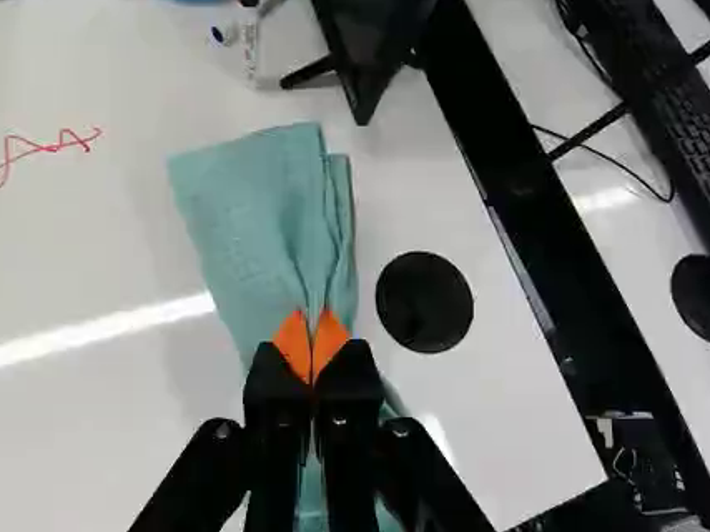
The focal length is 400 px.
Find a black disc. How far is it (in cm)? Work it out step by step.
Position in the image: (424, 303)
Edge pixels: (424, 251), (424, 353)
Apparent size = 353 - 251 = 102 px
True size ≈ 9.0 cm
Distance = focal length · true size / apparent size = 400 · 9.0 / 102 = 35.3 cm
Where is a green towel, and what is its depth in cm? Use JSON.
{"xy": [270, 201], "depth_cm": 19.8}
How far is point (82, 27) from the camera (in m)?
0.381
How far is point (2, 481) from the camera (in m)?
0.269
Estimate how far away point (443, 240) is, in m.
0.371
